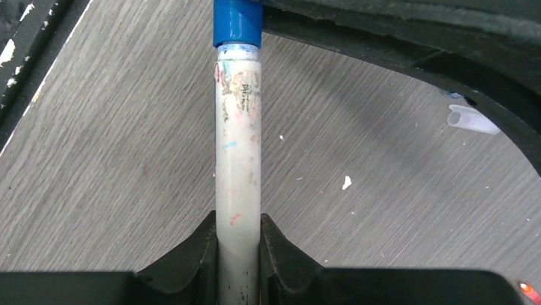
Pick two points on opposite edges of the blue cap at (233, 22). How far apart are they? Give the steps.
Actual size ~ 1.4 cm
Edges: (213, 22), (262, 22)
Size in pixels = 262 - 213 = 49 px
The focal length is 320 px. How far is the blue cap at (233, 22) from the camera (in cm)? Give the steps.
Depth = focal length * actual size / size in pixels = 320 * 1.4 / 49 = 9.1 cm
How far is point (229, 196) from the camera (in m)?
0.100
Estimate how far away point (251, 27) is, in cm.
9.2
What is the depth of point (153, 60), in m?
0.174
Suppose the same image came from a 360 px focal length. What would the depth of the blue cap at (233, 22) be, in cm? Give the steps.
Depth = focal length * actual size / size in pixels = 360 * 1.4 / 49 = 10.3 cm
